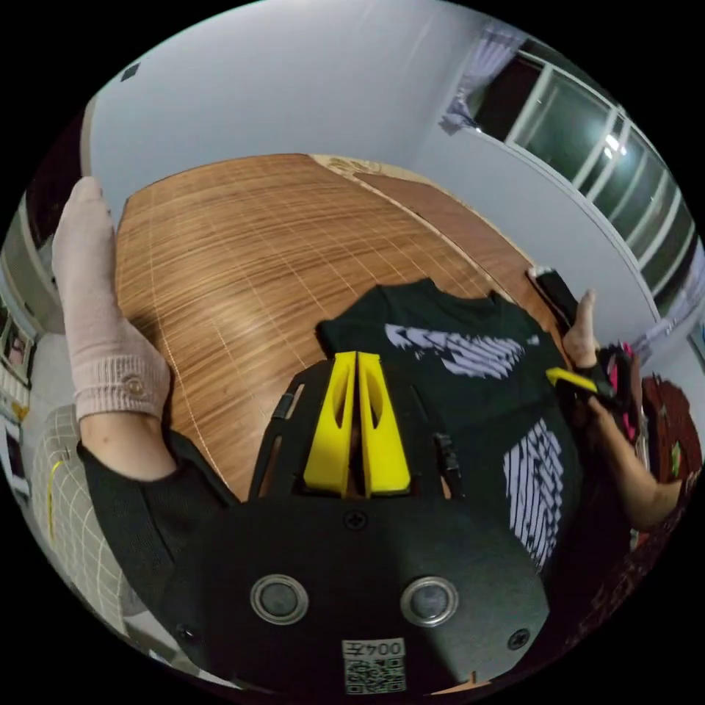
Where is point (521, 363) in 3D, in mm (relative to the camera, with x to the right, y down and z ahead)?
(368, 9, 373)

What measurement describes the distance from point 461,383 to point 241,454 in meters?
0.33

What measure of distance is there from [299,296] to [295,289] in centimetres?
1.6

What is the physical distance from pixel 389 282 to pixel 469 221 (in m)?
0.85

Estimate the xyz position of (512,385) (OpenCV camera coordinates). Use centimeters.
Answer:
(30.7, 5.1, 33.5)

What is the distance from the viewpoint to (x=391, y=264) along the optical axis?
1.361 ft

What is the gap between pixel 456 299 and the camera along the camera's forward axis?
41.2 centimetres

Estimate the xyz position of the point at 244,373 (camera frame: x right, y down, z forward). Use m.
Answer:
(-0.140, 0.017, 0.240)

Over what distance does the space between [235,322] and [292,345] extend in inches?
3.69

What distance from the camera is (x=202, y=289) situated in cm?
27.4

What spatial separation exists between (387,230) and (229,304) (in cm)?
43.4

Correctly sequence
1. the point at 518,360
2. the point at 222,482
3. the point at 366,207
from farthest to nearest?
the point at 366,207, the point at 518,360, the point at 222,482

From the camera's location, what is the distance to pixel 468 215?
0.88m

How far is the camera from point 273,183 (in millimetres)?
518

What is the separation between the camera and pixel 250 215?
0.39m

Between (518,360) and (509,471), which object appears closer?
(509,471)

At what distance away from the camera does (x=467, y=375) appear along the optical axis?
318mm

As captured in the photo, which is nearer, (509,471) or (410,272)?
(509,471)

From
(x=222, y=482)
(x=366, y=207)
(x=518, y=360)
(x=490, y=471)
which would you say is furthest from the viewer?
(x=366, y=207)

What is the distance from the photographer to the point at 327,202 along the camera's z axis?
0.50 metres

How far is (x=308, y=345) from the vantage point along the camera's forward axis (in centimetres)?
28.1

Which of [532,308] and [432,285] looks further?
[532,308]

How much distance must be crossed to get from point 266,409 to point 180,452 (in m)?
0.11
